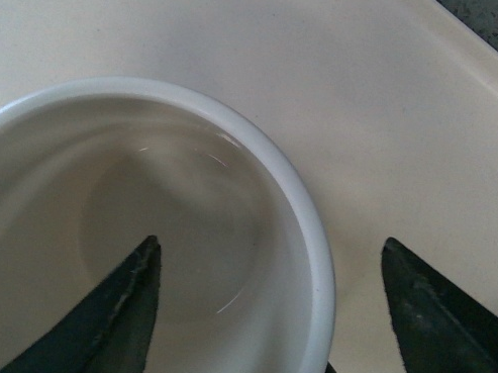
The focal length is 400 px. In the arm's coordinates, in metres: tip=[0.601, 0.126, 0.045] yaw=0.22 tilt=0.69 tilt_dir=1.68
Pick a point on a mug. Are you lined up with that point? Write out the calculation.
Mug: at (218, 174)
Where the gripper would land if lowered straight down: (270, 248)
Gap right in the picture ≈ -0.010 m
Gap up in the picture ≈ 0.027 m
Picture right, in the arm's axes = (cos(yaw), sin(yaw)) = (cos(0.22), sin(0.22)) = (0.976, 0.218)
Picture up, in the arm's axes = (-sin(yaw), cos(yaw)) = (-0.218, 0.976)
Move = gap right * picture right + gap up * picture up = -0.010 * (0.976, 0.218) + 0.027 * (-0.218, 0.976) = (-0.016, 0.024) m
Target = tip + move = (0.601, 0.126) + (-0.016, 0.024) = (0.585, 0.150) m
Distance to move = sqrt((-0.016)^2 + 0.024^2) = 0.029 m
Lined up (within 0.02 m)? 0.029 >= 0.02, so no
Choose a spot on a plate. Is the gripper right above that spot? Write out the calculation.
Plate: at (400, 113)
Where the gripper would land if lowered straight down: (270, 248)
Gap right in the picture ≈ 0.069 m
Gap up in the picture ≈ 0.055 m
Picture right, in the arm's axes = (cos(yaw), sin(yaw)) = (cos(0.22), sin(0.22)) = (0.976, 0.218)
Picture up, in the arm's axes = (-sin(yaw), cos(yaw)) = (-0.218, 0.976)
Move = gap right * picture right + gap up * picture up = 0.069 * (0.976, 0.218) + 0.055 * (-0.218, 0.976) = (0.055, 0.069) m
Target = tip + move = (0.601, 0.126) + (0.055, 0.069) = (0.656, 0.195) m
Distance to move = sqrt(0.055^2 + 0.069^2) = 0.088 m
Lined up (within 0.02 m)? 0.088 >= 0.02, so no
